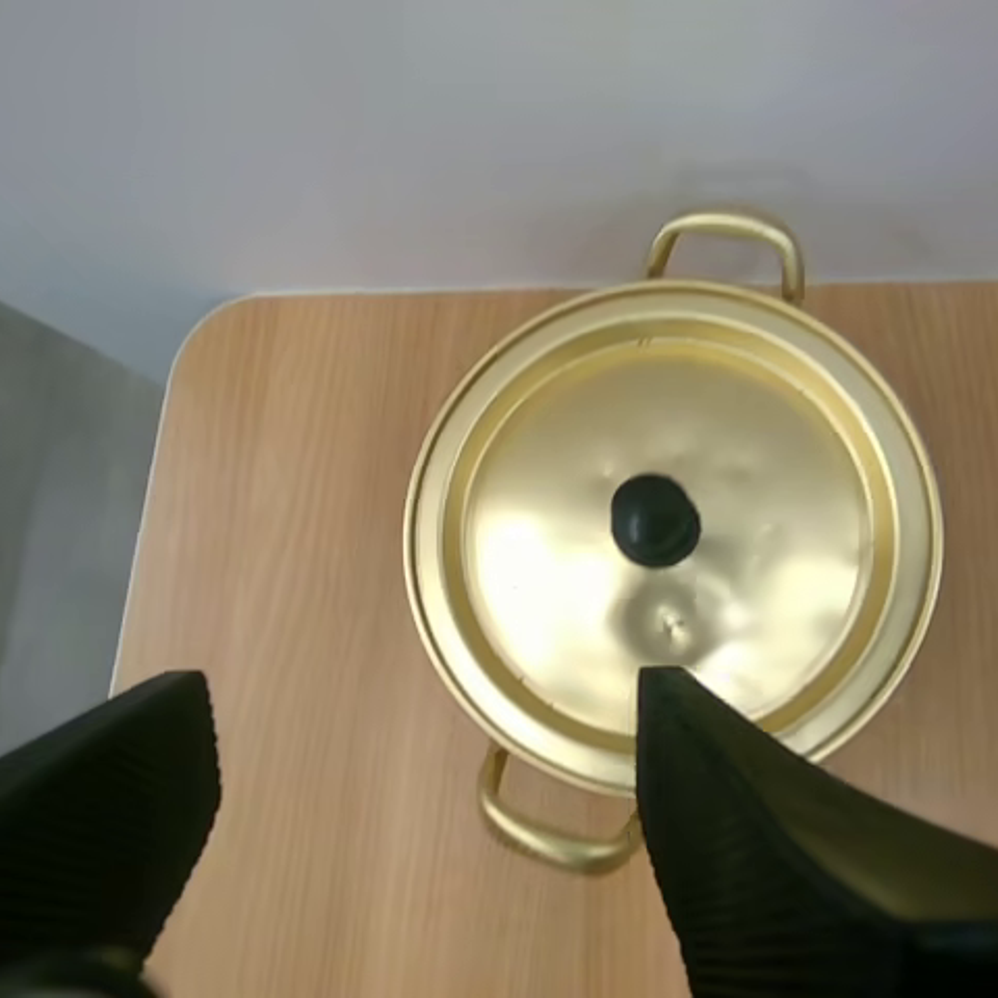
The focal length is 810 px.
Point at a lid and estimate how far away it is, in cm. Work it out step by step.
Location: (666, 545)
Edge pixels: (410, 579), (931, 481)
Apparent size = √((931 - 410)² + (579 - 481)²) = 530 px
Actual size ≈ 16.9 cm
Depth = focal length · actual size / apparent size = 810 · 16.9 / 530 = 25.8 cm
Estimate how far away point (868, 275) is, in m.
0.33
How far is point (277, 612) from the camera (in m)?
0.37
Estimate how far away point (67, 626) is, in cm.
136.6
